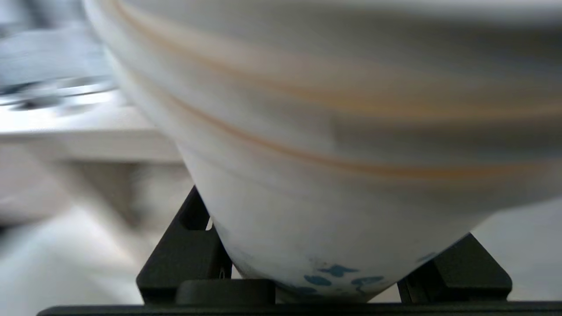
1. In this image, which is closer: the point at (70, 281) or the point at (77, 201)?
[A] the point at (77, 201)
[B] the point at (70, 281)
A
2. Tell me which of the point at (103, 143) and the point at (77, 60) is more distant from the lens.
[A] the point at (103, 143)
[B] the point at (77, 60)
B
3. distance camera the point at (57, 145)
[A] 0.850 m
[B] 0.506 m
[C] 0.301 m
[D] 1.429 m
A
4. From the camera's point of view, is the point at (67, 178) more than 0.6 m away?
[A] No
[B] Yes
B
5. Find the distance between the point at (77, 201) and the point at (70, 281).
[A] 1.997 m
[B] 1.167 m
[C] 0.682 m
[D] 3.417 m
C
